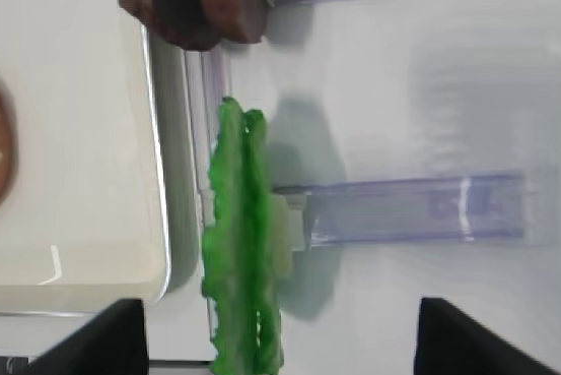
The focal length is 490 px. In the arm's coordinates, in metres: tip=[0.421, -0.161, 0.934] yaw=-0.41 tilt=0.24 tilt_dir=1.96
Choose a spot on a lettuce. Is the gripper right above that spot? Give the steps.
Lettuce: pixel (242, 263)
Where the gripper would land: (326, 216)
Offset right in the image ≈ -0.021 m
Offset up in the image ≈ 0.003 m
Image right, in the arm's axes = (cos(yaw), sin(yaw)) = (cos(-0.41), sin(-0.41)) = (0.917, -0.399)
Image up, in the arm's axes = (-sin(yaw), cos(yaw)) = (0.399, 0.917)
Move = offset right × image right + offset up × image up = -0.021 × (0.917, -0.399) + 0.003 × (0.399, 0.917) = (-0.018, 0.011) m
Goal = tip + move = (0.421, -0.161) + (-0.018, 0.011) = (0.403, -0.150) m
Length of the move = √((-0.018)² + 0.011²) = 0.021 m
Lined up (within 0.02 m)? 0.021 ≥ 0.02, so no
